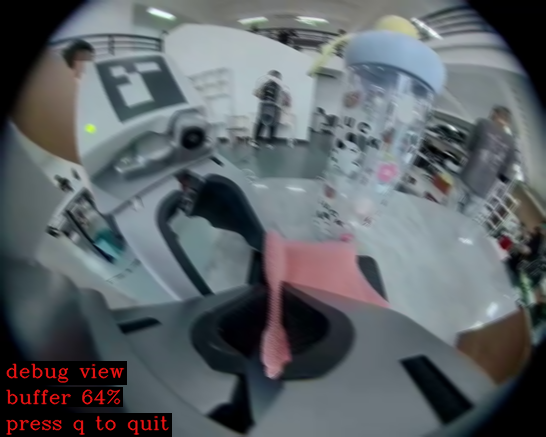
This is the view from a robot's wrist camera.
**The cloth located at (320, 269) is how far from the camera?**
121 mm

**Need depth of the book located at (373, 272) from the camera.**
121 mm

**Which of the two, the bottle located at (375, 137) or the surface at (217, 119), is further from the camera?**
The surface at (217, 119)

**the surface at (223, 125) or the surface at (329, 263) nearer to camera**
The surface at (329, 263)

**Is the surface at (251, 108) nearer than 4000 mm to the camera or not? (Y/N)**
Y

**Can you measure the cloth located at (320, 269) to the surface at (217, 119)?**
3655 mm

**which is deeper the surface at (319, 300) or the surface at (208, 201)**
The surface at (208, 201)

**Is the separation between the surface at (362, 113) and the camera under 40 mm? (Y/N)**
N

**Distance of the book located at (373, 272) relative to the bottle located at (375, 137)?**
137 mm

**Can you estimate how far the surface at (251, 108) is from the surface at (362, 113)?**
3402 mm

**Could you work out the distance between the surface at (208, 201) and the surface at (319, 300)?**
130 mm

